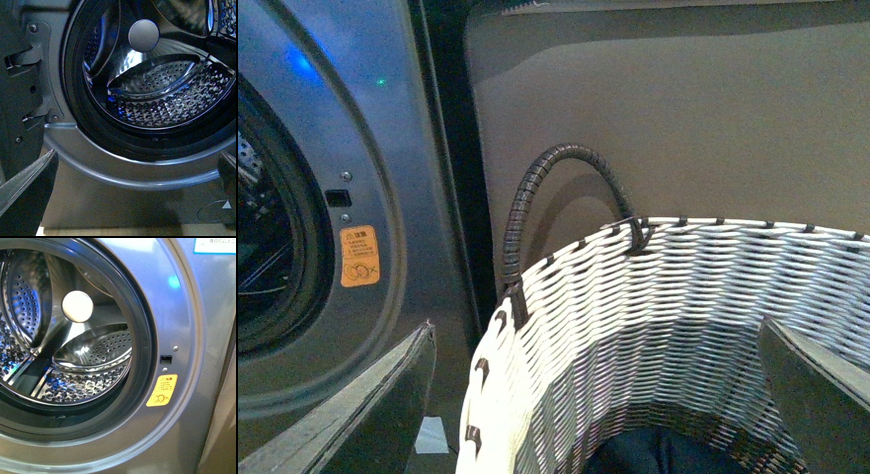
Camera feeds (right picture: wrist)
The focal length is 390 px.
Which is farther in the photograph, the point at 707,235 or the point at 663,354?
the point at 663,354

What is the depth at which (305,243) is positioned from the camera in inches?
13.65

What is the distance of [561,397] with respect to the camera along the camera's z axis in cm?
36.4

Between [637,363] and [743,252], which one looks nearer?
[743,252]

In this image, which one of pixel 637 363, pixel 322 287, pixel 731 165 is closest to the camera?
pixel 731 165

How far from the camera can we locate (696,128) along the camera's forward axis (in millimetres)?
312

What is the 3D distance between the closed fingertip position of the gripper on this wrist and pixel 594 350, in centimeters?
29.7

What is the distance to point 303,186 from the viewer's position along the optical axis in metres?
0.319

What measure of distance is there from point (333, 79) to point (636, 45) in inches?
8.52

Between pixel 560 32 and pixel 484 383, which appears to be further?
pixel 560 32

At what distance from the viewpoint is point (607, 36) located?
0.281m

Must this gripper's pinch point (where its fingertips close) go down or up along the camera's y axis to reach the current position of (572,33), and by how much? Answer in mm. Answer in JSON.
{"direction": "up", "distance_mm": 172}

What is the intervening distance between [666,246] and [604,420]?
242 mm

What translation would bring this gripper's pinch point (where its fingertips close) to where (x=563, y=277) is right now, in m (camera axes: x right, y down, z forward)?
(-0.001, 0.005, 0.207)

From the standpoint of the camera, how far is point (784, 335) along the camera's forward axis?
9.3 cm

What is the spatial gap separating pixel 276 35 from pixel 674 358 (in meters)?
0.452

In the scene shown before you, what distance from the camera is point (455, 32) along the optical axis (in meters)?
0.284

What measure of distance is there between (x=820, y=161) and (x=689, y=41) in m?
0.152

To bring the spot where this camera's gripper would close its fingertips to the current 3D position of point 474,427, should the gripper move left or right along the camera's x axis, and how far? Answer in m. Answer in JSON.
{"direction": "left", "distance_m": 0.044}

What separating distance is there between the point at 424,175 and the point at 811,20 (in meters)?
0.305

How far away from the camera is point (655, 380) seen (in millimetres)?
459

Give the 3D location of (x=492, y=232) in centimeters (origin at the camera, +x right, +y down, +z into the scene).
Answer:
(-5.8, -0.9, 36.8)

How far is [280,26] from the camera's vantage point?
0.835ft

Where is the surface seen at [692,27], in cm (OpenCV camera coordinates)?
(9.8, -15.3, 27.8)

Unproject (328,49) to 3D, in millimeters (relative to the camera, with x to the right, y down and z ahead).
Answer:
(-153, -130, 262)

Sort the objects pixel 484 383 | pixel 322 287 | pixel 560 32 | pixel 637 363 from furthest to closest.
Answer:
pixel 637 363 > pixel 322 287 > pixel 560 32 > pixel 484 383

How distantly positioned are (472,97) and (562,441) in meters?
0.334
